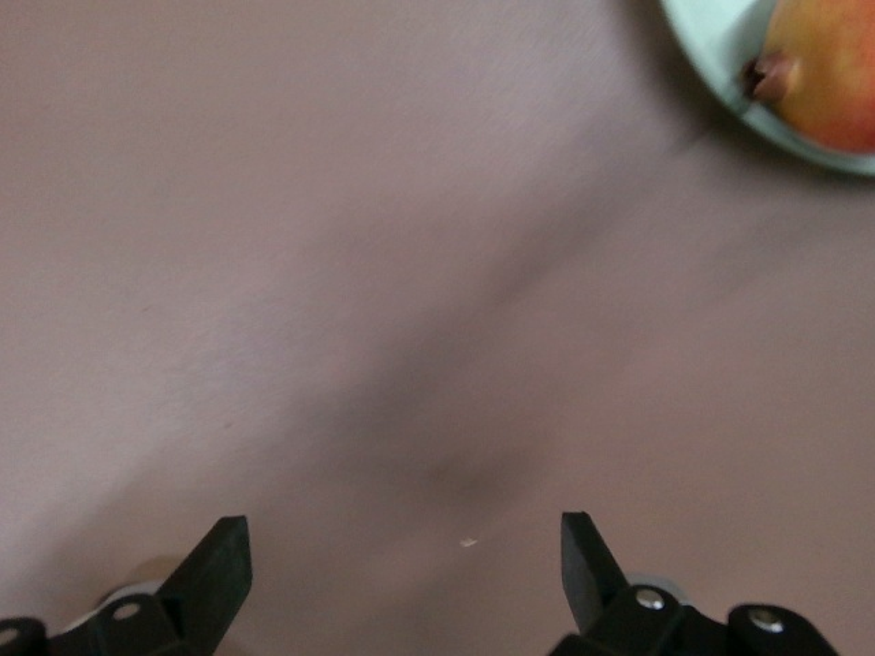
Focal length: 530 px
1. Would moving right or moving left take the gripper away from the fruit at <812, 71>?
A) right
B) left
B)
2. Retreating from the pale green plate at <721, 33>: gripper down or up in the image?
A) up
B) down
B)
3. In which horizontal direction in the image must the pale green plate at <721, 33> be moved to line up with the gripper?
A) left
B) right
A)
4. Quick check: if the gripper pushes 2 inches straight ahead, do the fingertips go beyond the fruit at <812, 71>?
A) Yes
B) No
A)
